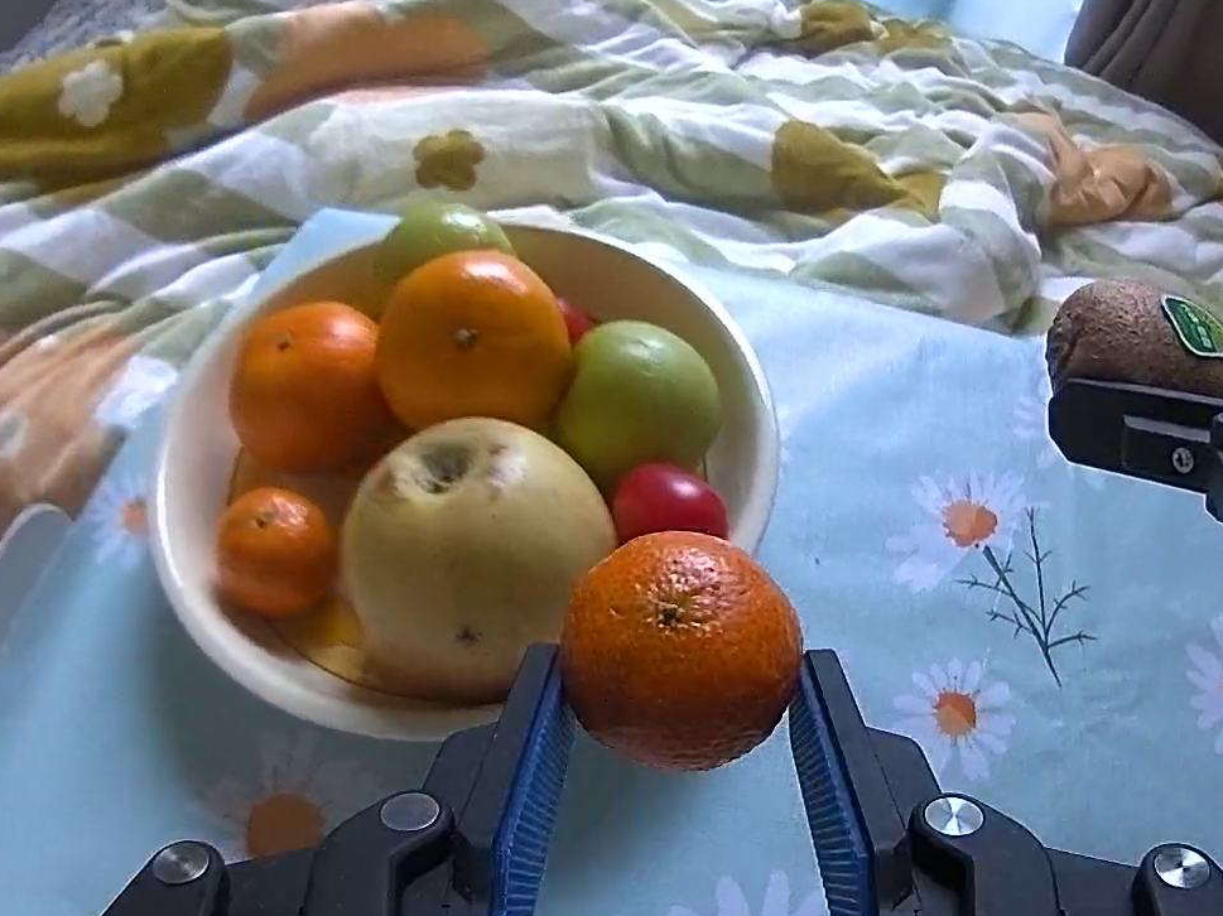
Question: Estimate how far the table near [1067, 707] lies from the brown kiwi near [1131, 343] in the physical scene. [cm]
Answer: 13.2

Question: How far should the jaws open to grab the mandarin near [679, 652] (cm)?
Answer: 3.5

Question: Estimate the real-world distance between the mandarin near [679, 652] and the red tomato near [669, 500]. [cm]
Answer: 9.7

